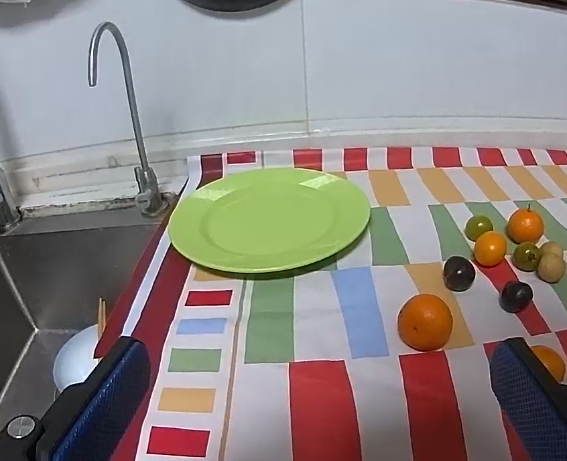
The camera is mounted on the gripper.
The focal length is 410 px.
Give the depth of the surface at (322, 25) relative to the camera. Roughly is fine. About 52 cm.
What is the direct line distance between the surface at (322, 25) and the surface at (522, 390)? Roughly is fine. About 54 cm.
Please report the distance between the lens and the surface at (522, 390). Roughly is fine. About 8 cm.
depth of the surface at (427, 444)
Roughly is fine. About 22 cm.
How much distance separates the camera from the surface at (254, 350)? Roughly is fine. About 31 cm.
